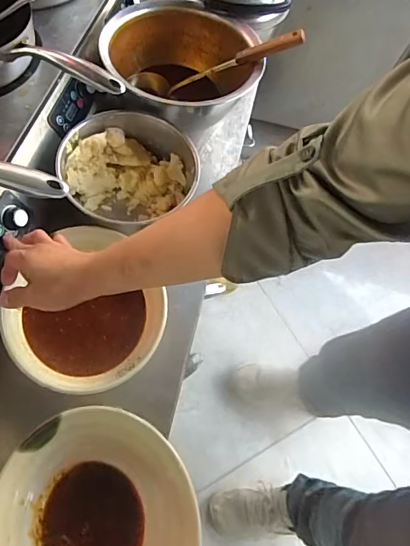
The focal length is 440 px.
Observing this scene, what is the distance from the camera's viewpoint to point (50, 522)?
53.8cm

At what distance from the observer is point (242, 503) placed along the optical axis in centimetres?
119.6

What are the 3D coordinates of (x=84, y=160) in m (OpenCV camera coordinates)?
(-0.202, -0.189, 0.672)

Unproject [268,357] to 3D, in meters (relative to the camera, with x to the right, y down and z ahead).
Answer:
(0.145, 0.198, 1.342)

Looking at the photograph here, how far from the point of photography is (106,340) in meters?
0.58

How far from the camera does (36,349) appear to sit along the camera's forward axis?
54.9 cm

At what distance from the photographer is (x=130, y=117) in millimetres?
665

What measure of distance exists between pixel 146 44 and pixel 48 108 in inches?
11.75

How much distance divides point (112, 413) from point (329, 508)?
22.58 inches

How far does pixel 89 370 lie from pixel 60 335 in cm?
5.6

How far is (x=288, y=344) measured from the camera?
135.4 cm

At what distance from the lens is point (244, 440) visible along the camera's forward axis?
1295 millimetres

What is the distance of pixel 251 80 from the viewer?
67.6 cm

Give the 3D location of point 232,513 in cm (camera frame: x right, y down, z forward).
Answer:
(3.3, 51.3, 119.4)

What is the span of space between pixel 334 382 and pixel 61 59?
77.9 centimetres

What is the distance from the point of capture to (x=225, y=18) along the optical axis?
29.39 inches
